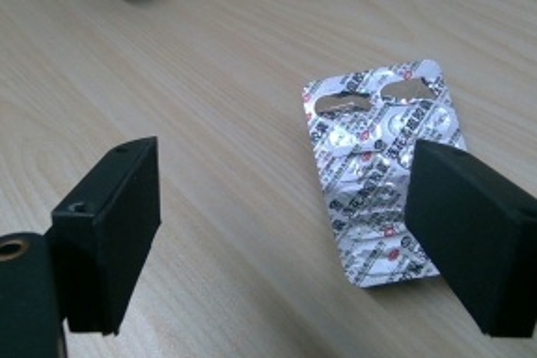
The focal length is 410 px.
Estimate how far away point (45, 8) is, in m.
0.264
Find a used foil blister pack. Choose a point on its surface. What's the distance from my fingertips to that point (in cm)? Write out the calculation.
Where the fingertips would meet: pixel (275, 157), depth ~ 11.2 cm
Used foil blister pack: pixel (379, 109), depth ~ 16.2 cm
Forward = object depth - fingertip depth = 16.2 - 11.2 = 5.0 cm
Right of the fingertips ~ 4.6 cm
Down from the fingertips ~ -1.7 cm
Straight-line distance = sqrt(forward**2 + right**2 + down**2) = sqrt(5.0**2 + 4.6**2 + (-1.7)**2) = 7.0 cm
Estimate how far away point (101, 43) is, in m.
0.235
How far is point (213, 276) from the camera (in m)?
0.152
